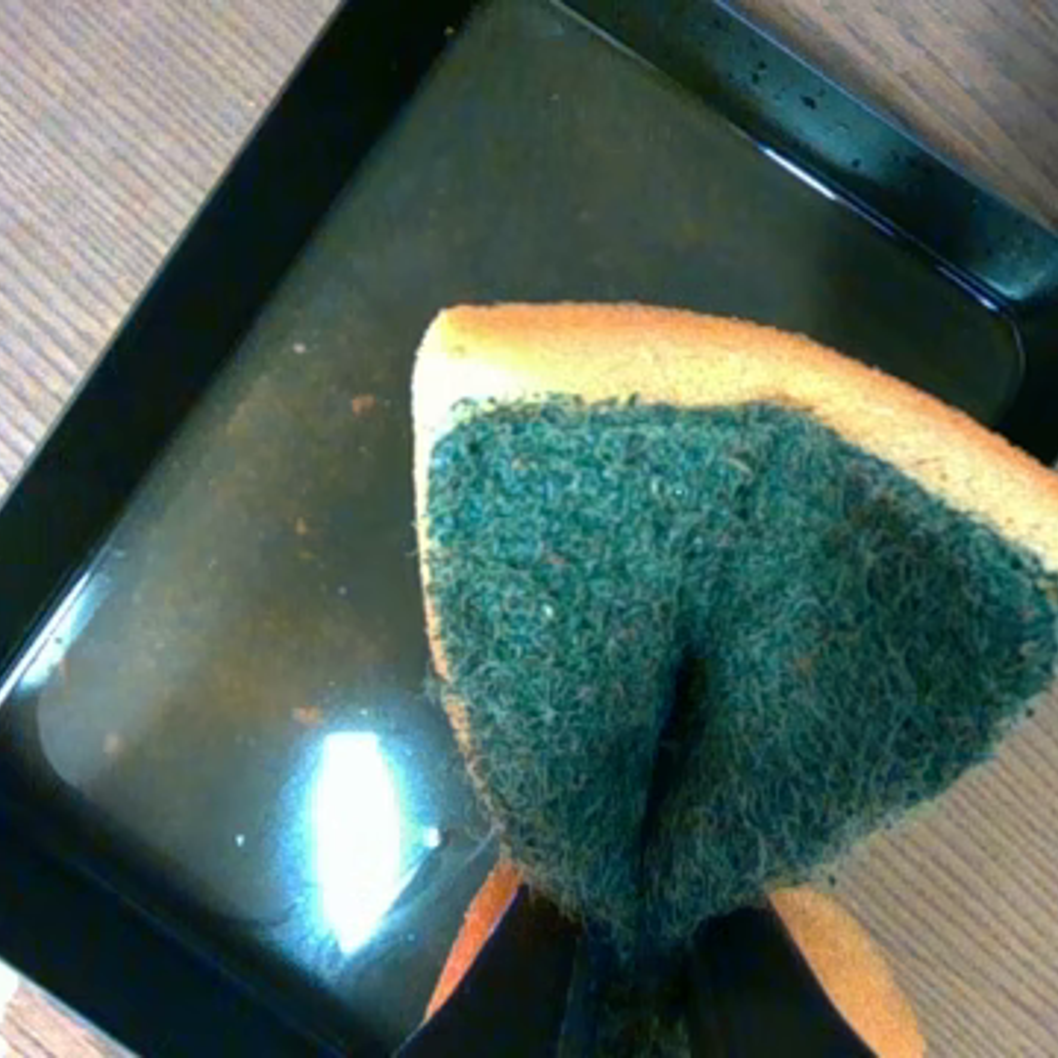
Q: Does the sponge at (768,583) or the rectangular tray at (148,780) sit farther from the camera?
A: The rectangular tray.
Q: To pick up the sponge at (768,583), how wide is it across? In centimetres, please.
A: 4.3cm.
